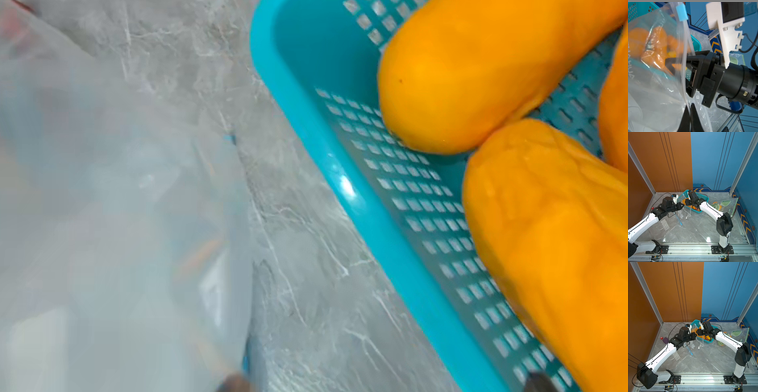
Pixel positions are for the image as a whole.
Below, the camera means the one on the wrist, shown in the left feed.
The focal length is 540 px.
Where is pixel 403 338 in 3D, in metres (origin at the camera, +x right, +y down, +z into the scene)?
(0.050, 0.069, 0.305)

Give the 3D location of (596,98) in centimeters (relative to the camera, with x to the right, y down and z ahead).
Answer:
(15.4, -4.9, 27.4)

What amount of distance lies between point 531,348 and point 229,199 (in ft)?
0.704

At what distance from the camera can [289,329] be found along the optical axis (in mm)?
337

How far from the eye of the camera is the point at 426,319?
0.194m

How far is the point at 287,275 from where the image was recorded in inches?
13.50

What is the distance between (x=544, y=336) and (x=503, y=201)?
4.9 centimetres

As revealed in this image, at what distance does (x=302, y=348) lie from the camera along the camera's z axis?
331 millimetres

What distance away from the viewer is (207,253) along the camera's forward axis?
0.369 meters

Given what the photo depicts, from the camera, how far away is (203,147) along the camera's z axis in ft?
1.273

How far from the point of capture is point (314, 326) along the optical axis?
330mm

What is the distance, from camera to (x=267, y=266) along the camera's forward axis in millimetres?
350

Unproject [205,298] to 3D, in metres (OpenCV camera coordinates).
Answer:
(-0.064, 0.055, 0.361)

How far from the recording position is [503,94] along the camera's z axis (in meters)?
0.244
